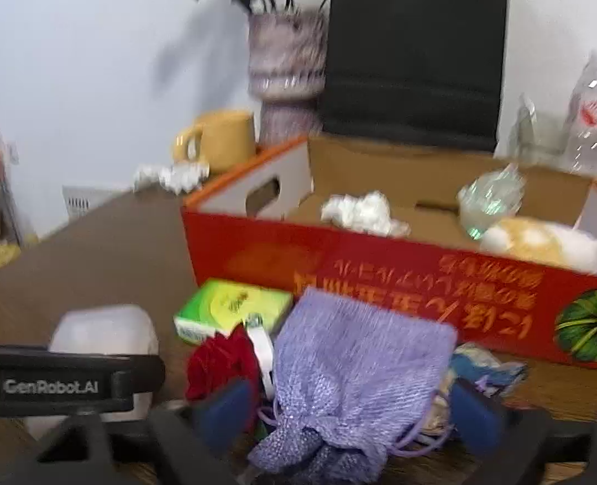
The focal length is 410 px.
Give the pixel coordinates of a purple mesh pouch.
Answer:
[356,386]

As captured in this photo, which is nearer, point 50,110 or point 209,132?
point 209,132

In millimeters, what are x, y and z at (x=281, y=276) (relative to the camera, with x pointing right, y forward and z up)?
(-12, 277, -23)

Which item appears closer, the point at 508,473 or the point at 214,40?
the point at 508,473

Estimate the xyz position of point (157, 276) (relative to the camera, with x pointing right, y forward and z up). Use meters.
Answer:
(-0.125, 0.347, -0.027)

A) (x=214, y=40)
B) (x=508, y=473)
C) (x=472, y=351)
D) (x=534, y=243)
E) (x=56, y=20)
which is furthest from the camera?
(x=56, y=20)

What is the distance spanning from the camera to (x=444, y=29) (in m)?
0.475

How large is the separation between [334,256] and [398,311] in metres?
0.054

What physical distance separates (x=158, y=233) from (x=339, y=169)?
0.699 ft

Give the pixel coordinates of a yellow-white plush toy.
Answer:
(544, 237)

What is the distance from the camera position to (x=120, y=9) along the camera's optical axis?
33.00 inches

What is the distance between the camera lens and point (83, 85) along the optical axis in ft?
3.268

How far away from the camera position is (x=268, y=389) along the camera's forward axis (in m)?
0.183

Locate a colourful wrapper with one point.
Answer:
(483, 370)

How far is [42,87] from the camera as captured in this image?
3.582ft

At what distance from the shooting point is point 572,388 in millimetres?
199

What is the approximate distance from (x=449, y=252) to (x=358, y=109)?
41.2 cm

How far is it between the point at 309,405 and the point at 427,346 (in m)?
0.085

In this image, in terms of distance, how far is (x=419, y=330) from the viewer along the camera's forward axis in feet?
0.759

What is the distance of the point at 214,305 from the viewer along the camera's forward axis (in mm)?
267
